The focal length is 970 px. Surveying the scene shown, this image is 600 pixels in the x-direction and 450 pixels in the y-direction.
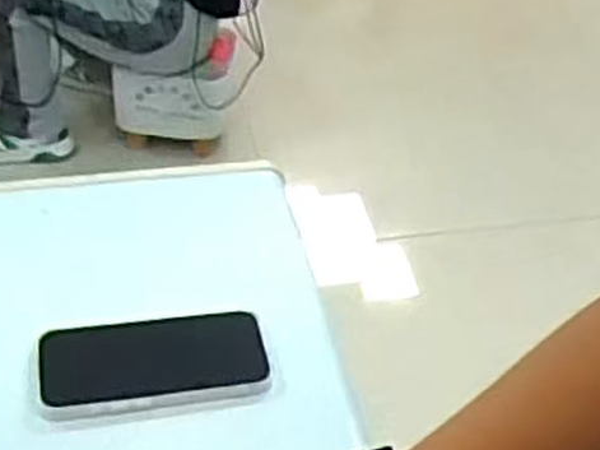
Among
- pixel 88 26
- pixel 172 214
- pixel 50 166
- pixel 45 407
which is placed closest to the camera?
pixel 45 407

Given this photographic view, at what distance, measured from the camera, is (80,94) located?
2.336 meters

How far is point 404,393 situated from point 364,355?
12.2cm

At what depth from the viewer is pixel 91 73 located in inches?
90.32

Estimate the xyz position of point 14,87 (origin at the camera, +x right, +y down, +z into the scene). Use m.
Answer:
(-0.608, -0.292, 2.113)

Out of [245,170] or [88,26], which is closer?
[245,170]

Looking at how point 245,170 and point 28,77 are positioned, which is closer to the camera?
point 245,170

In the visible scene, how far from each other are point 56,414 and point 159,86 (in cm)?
162.8

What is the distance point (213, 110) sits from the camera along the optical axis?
2242 mm

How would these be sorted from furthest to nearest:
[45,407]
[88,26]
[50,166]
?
1. [50,166]
2. [88,26]
3. [45,407]

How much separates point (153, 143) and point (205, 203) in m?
1.539

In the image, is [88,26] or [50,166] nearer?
[88,26]

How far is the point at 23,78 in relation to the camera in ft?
6.896

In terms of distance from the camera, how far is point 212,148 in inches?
93.89

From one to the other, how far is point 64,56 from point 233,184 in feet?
5.597

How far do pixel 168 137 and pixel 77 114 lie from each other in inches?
9.64

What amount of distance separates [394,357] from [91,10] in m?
0.971

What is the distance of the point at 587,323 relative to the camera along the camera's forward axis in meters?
0.412

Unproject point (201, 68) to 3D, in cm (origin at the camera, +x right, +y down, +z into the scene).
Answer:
(-21.4, -34.2, 216.0)

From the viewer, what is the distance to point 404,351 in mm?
2144

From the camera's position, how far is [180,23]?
2062 millimetres

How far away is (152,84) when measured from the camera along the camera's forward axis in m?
2.151

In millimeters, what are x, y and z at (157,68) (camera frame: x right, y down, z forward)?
(-307, -336, 2124)
